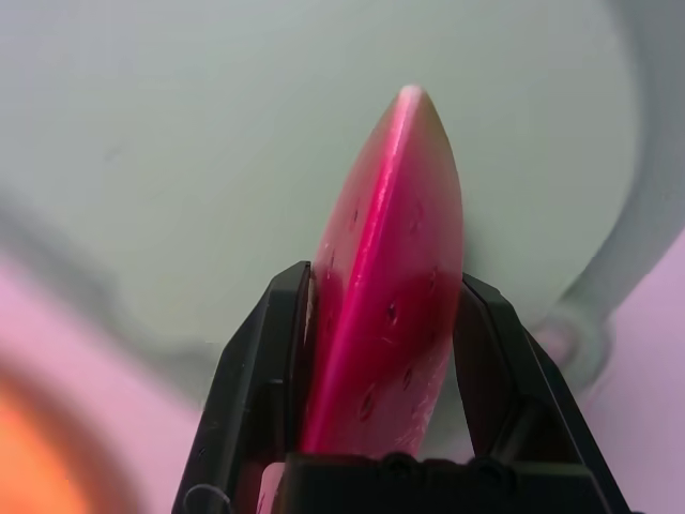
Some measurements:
- Length of the straight line joining the watermelon wedge at pixel (390,288) and pixel (490,420)?
A: 2.9 inches
B: 1.4 inches
- B
- Give the depth of pixel (230,373) relative to the camera.
A: 1.5 inches
B: 3.3 inches
- B
- If you measured straight from pixel (394,207) to pixel (230,373) with a ruler, what would you get?
A: 3.3 inches
B: 1.8 inches
C: 6.1 inches
D: 11.2 inches
- B
- The watermelon wedge at pixel (390,288) — depth?
A: 3.3 inches
B: 6.9 inches
- A
- Estimate the camera's range to pixel (347,365).
A: 3.2 inches
B: 6.6 inches
C: 0.8 inches
D: 1.6 inches
- A
- How much distance separates the camera from pixel (490,420)?
A: 2.2 inches
B: 3.5 inches
- B
- Along the viewing direction, how far away is pixel (394,207)?
A: 1.8 inches
B: 3.2 inches
C: 1.0 inches
- B
